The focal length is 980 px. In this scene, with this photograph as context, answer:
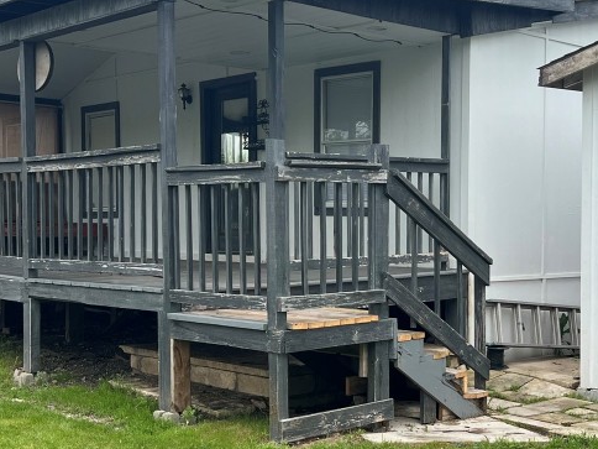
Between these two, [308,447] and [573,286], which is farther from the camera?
[573,286]

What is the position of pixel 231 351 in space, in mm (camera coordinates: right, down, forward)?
(-512, 973, 7442)

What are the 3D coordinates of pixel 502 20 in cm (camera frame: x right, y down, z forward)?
(181, -181, 870)

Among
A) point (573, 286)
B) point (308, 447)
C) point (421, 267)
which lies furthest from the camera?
point (573, 286)

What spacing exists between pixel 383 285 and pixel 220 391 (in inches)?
68.2

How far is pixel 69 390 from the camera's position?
784 cm

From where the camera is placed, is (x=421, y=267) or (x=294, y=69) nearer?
(x=421, y=267)

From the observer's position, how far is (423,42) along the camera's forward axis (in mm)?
9217

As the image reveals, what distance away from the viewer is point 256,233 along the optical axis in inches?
241

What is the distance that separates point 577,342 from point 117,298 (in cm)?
469

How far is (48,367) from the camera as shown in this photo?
875cm

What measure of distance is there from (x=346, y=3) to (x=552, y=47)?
105 inches

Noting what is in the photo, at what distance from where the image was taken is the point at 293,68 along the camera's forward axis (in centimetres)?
1063

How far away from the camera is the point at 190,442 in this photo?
19.7 ft

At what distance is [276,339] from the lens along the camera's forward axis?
598 cm

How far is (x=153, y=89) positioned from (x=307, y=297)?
6.32 m

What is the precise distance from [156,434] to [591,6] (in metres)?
6.09

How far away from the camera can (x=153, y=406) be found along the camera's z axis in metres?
7.16

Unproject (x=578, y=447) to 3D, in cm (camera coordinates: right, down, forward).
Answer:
(171, 136, 583)

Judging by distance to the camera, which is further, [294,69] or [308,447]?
[294,69]

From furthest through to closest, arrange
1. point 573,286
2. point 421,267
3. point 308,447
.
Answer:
point 573,286 → point 421,267 → point 308,447

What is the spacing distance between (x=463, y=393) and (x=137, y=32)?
488 cm

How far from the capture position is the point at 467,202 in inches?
346
